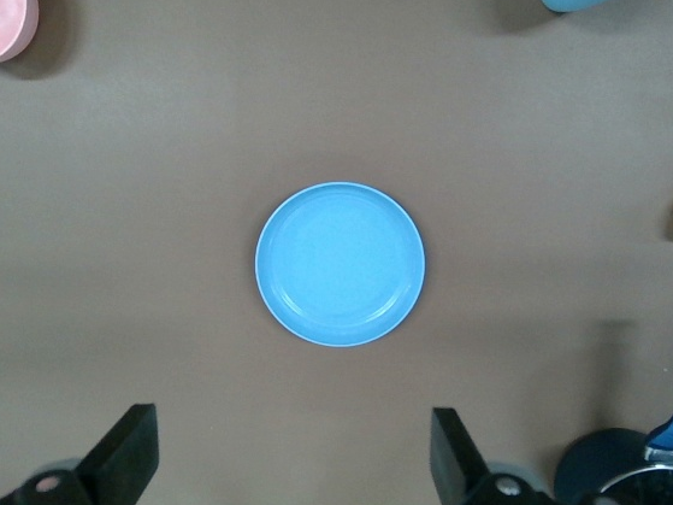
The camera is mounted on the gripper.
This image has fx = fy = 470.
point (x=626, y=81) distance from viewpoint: 52.4 cm
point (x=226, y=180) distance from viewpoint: 55.5 cm
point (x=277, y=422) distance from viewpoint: 61.8 cm
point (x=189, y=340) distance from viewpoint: 59.7 cm
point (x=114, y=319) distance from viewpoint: 59.3 cm
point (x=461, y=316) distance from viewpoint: 58.3 cm
